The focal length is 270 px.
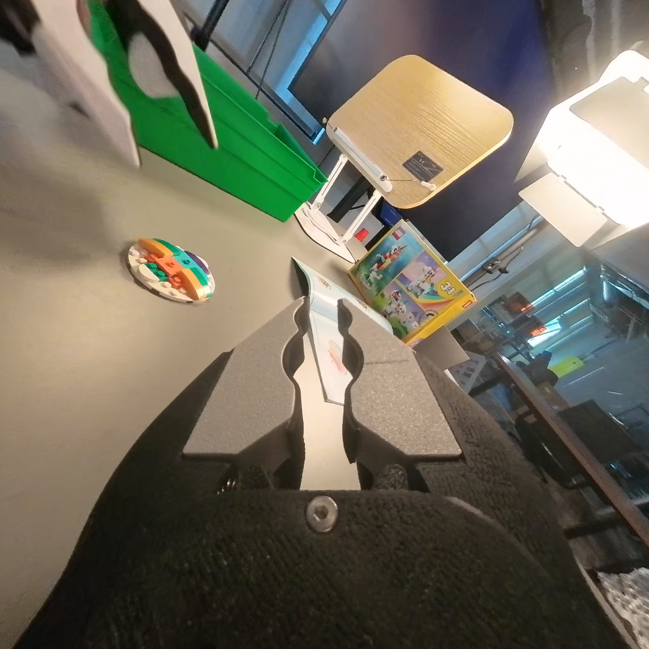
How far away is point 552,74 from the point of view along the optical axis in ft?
4.657

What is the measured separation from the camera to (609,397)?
14.285 feet

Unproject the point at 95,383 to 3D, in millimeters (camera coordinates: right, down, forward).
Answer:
(-112, 29, 133)

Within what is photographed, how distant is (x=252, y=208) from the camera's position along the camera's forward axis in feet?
1.406

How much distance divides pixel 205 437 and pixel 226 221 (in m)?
0.325

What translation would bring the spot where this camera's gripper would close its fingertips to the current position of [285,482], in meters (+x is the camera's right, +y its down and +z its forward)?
(-0.024, 0.110, 0.014)

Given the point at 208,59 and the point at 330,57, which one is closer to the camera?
the point at 208,59

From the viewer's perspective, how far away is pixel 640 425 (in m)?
4.060

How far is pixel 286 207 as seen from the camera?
0.459 m

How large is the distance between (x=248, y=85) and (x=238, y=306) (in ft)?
9.194

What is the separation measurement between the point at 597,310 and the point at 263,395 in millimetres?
6828

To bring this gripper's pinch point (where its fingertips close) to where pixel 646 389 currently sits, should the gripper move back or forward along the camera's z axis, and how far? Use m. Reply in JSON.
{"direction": "forward", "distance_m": 4.001}

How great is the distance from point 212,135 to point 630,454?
343.1 cm

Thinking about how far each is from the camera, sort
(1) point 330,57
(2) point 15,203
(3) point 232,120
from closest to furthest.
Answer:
(2) point 15,203 < (3) point 232,120 < (1) point 330,57

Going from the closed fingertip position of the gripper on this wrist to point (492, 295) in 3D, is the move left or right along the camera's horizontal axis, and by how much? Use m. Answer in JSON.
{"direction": "right", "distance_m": 3.068}

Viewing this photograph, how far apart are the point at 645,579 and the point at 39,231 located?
716 mm

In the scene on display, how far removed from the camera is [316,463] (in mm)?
193

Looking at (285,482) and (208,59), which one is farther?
(208,59)

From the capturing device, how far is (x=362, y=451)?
7.2 cm

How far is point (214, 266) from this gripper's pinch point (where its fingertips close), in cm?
15.7

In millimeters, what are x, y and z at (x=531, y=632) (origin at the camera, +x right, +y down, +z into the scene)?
(29, 43, 38)

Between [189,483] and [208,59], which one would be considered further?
[208,59]

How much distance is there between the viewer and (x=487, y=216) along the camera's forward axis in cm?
203.9

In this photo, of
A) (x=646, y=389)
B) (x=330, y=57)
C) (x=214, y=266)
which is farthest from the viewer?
(x=646, y=389)

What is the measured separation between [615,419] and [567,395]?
63.6 centimetres

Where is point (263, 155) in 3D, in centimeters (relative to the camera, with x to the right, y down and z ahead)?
(-8.4, -23.3, 37.7)

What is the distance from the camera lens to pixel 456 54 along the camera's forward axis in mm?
1250
